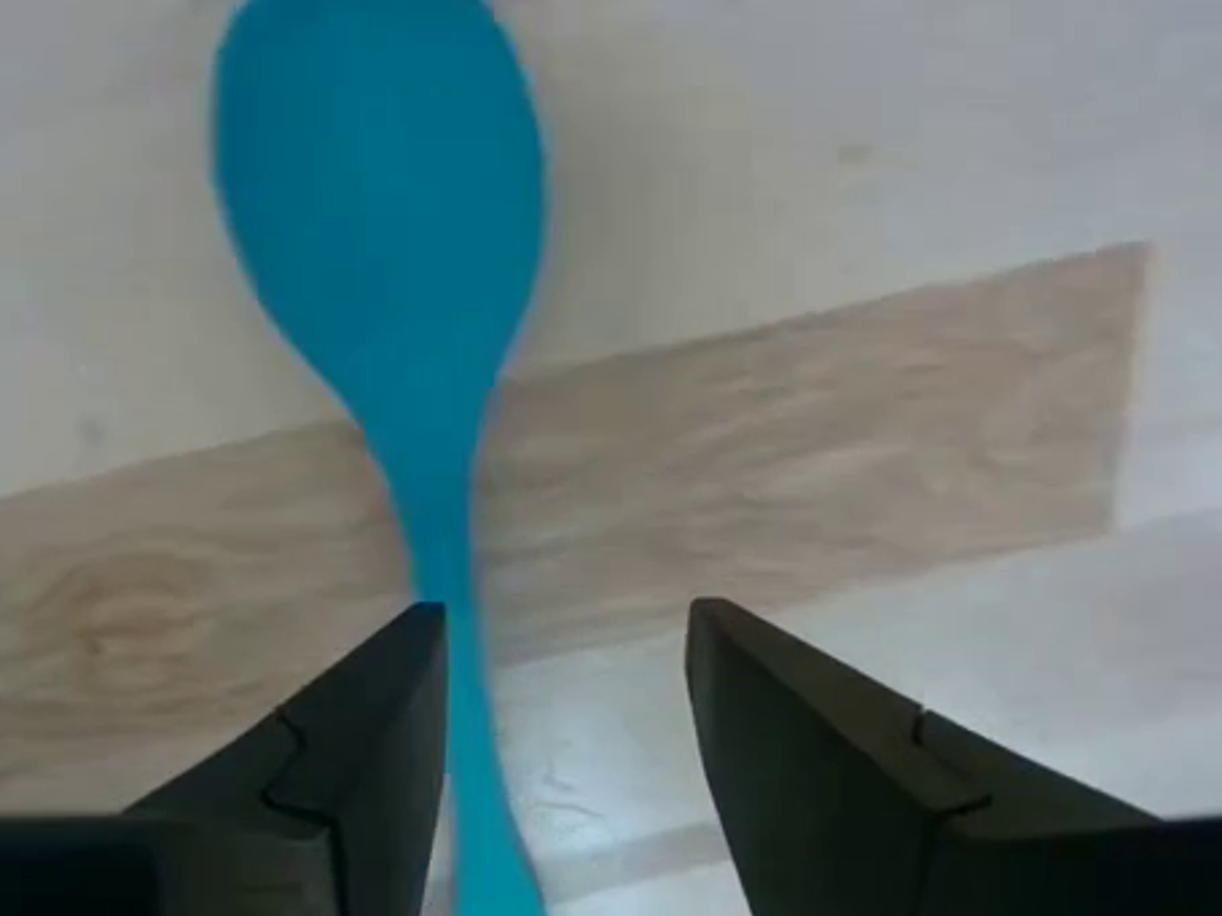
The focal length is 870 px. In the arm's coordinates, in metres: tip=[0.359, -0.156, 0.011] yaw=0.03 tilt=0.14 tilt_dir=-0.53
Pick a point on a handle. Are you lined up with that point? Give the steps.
Handle: pixel (471, 780)
Spot straight below the gripper: (549, 556)
Offset right in the picture: about -0.012 m
Offset up in the picture: about -0.043 m
Picture right, in the arm's axes = (cos(yaw), sin(yaw)) = (cos(0.03), sin(0.03)) = (1.000, 0.030)
Picture up, in the arm's axes = (-sin(yaw), cos(yaw)) = (-0.030, 1.000)
Move = offset right * picture right + offset up * picture up = -0.012 * (1.000, 0.030) + (-0.043) * (-0.030, 1.000) = (-0.011, -0.043) m
New position = tip + move = (0.359, -0.156) + (-0.011, -0.043) = (0.348, -0.199) m
Distance to move = sqrt((-0.011)^2 + (-0.043)^2) = 0.044 m
Lined up (within 0.02 m)? 0.044 >= 0.02, so no
